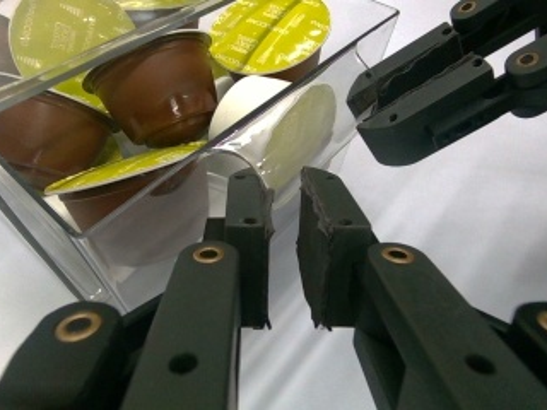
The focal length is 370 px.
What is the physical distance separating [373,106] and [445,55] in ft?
0.093

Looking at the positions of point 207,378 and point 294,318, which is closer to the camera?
point 207,378

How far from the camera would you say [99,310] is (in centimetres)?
5.9

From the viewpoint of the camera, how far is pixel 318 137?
0.431 feet

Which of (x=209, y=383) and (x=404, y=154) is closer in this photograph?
(x=209, y=383)

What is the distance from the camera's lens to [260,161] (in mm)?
110

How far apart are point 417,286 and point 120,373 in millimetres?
51

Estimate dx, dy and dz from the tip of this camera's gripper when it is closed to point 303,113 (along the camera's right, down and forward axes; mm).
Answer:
(4, -36, 6)

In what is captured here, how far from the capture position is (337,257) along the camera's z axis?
0.079m

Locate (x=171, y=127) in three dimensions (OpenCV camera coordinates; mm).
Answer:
(-35, -27, 126)

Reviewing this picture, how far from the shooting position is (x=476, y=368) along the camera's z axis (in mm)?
51

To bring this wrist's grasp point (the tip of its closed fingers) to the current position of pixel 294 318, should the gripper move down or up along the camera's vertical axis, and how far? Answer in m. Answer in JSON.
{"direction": "down", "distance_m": 0.047}

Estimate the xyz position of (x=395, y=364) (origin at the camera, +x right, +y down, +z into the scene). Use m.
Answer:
(0.022, 0.029, 0.069)

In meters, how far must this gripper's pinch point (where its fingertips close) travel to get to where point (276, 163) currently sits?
0.020

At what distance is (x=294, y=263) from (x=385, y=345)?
122 mm

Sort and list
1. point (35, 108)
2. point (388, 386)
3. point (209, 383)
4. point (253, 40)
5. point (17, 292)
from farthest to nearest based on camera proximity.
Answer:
1. point (17, 292)
2. point (253, 40)
3. point (35, 108)
4. point (388, 386)
5. point (209, 383)

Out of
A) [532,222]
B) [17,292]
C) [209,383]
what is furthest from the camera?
[532,222]

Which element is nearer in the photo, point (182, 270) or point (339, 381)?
point (182, 270)

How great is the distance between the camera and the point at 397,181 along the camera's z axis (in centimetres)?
23.8

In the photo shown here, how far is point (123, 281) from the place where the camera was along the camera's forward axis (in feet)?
0.281

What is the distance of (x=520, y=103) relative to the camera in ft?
0.348

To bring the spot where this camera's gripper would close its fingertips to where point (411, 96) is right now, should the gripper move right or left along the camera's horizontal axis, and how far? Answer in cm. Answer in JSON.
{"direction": "right", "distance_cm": 3.7}

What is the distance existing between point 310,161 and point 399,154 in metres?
0.030

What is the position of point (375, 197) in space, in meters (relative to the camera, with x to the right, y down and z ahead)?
(0.061, -0.005, 0.228)

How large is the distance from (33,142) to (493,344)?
0.428 ft

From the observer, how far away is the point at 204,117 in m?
0.131

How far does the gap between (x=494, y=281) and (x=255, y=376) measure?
0.134 meters
